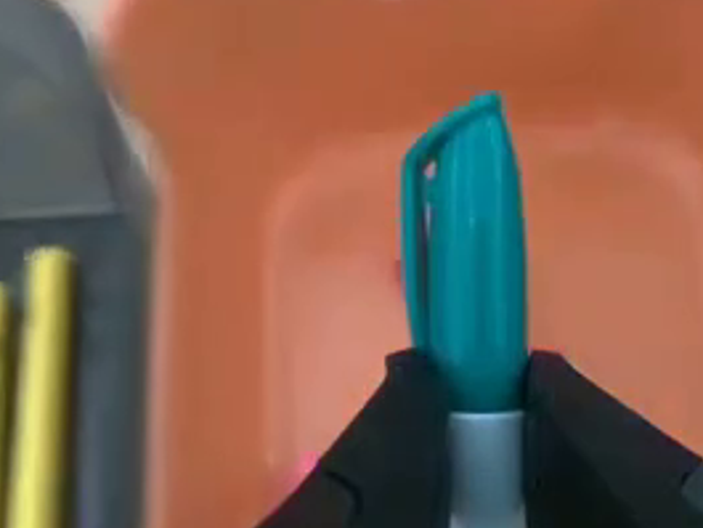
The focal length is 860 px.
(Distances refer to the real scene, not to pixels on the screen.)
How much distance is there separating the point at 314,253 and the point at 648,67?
0.308ft

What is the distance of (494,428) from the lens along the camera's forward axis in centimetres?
9.3

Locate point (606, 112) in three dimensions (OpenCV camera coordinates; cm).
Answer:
(6.6, -3.9, 21.8)

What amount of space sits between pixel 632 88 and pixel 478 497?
0.490 feet

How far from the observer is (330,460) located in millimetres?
77

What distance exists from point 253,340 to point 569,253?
0.261 ft

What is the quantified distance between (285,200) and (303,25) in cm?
5.0

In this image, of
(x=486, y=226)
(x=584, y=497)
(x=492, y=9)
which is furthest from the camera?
(x=492, y=9)

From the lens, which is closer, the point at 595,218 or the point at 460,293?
the point at 460,293

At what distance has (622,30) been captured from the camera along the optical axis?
7.69 inches

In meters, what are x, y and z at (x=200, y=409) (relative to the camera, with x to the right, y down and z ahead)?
(-0.029, 0.028, 0.170)

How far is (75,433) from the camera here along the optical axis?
0.209 m

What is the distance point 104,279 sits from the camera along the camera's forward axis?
0.223 m

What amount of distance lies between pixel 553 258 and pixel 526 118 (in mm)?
39

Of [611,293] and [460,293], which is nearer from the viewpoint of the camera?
[460,293]

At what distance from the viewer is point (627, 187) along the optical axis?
0.214m

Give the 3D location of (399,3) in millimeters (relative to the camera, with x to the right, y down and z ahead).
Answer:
(11, -57, 185)

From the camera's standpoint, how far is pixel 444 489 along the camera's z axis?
0.076 meters

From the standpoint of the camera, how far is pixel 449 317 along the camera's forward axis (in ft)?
0.312

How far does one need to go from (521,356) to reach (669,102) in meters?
0.139

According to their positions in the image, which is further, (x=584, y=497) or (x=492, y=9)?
(x=492, y=9)

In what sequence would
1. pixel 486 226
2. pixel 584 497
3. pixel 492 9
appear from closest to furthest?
pixel 584 497 < pixel 486 226 < pixel 492 9

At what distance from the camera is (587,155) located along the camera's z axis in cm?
21.9
